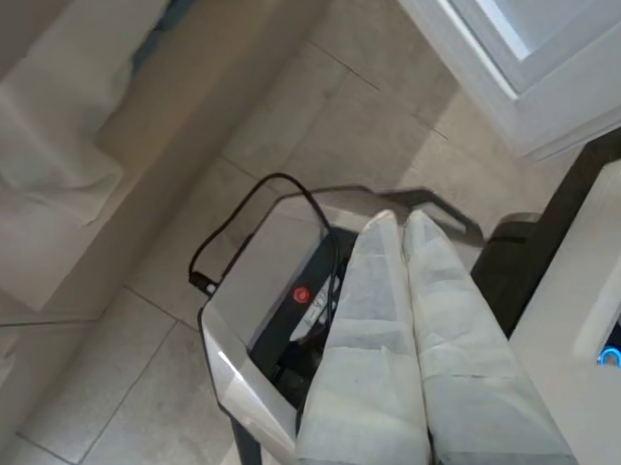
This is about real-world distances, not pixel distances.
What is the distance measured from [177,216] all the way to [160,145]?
398 millimetres

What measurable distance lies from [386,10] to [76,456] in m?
1.180

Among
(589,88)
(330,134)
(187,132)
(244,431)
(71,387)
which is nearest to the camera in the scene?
(589,88)

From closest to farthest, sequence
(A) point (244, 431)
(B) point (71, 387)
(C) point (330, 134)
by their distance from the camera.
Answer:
(A) point (244, 431)
(B) point (71, 387)
(C) point (330, 134)

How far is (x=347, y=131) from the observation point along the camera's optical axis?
1282 millimetres

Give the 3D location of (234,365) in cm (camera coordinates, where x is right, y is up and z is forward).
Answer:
(-12.8, -22.4, 93.0)

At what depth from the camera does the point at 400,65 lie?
4.362ft

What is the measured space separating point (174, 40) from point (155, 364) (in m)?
0.643

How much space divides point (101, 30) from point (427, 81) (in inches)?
35.45

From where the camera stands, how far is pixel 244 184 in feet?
3.960

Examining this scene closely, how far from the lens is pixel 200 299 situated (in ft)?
3.814

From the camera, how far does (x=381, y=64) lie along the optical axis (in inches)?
51.83

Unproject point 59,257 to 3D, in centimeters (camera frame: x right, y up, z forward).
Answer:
(-32.4, -3.3, 73.7)

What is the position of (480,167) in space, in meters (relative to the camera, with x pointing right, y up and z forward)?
(0.427, 0.163, 1.368)

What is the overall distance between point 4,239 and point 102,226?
0.115m

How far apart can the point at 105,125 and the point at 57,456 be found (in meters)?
0.688

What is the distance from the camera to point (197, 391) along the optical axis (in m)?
1.147

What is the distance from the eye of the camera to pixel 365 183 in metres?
1.283

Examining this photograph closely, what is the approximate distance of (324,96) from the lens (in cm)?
127.3

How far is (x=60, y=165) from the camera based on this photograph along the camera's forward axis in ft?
2.207

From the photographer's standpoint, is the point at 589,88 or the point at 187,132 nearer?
the point at 589,88

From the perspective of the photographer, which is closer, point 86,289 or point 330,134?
point 86,289
